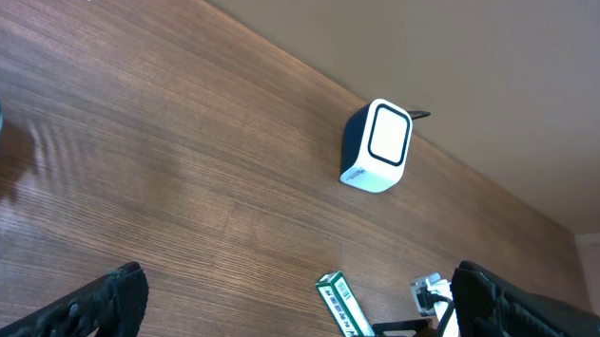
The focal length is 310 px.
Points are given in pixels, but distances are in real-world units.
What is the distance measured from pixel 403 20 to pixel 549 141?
397 mm

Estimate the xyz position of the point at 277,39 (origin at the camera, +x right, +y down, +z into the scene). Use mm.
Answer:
(-38, -214, 512)

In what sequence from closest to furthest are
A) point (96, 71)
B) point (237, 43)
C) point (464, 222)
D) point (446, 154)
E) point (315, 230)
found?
point (96, 71) → point (315, 230) → point (237, 43) → point (464, 222) → point (446, 154)

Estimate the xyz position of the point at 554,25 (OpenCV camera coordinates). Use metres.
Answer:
(0.342, -0.193, 0.409)

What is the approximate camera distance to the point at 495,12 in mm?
410

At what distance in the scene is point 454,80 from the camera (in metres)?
0.51

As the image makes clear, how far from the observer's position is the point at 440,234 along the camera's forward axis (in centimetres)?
56.5

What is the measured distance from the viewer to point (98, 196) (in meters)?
0.31

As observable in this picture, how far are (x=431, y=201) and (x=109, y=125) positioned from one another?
0.53 m

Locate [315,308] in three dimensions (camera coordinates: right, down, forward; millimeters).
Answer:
(19, 179, 390)

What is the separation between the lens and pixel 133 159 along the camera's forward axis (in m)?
0.34

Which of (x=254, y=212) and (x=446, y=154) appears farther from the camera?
(x=446, y=154)

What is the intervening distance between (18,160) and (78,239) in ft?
0.31

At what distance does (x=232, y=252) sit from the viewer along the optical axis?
36.2cm

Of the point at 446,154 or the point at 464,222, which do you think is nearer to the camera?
the point at 464,222

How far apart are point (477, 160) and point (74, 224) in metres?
0.72

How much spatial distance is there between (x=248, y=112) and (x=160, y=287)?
24.9cm

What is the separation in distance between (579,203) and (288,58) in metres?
0.78

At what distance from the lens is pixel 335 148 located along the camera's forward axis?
0.50 meters

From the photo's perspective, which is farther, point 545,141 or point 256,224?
point 545,141

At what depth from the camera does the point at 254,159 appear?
419mm

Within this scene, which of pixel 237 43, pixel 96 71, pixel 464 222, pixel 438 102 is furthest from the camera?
pixel 464 222

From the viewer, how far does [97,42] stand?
0.36 metres
